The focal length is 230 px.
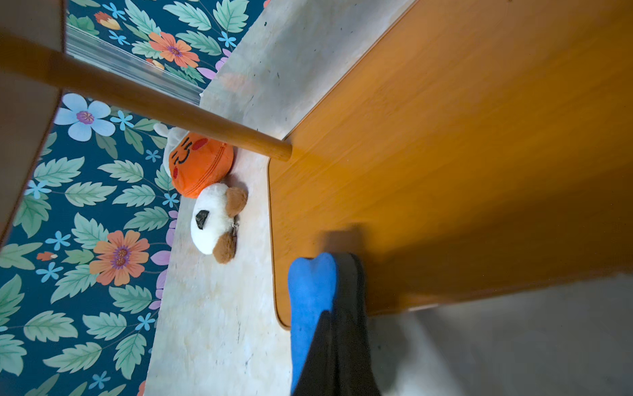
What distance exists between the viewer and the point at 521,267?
7.1 cm

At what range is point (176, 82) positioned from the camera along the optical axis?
22.78 inches

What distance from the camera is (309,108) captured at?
0.196 metres

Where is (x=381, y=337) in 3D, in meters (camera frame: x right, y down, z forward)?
(0.032, 0.064, 0.111)

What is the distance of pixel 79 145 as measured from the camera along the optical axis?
490 millimetres

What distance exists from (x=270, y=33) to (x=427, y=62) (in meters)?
0.261

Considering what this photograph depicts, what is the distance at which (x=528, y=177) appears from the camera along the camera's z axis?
0.239ft

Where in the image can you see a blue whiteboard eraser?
(310, 297)

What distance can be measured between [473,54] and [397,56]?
0.041 m

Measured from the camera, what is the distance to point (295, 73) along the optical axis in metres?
0.225

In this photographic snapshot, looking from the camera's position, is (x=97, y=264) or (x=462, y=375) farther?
(x=97, y=264)

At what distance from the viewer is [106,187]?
511 millimetres

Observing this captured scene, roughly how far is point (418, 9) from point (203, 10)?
0.423 metres

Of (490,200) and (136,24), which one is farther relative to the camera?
(136,24)

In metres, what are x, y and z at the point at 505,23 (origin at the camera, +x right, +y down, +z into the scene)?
(0.077, -0.066, 0.086)

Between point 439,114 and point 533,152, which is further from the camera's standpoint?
point 439,114

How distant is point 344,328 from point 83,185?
0.637m

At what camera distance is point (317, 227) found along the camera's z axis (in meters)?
0.145
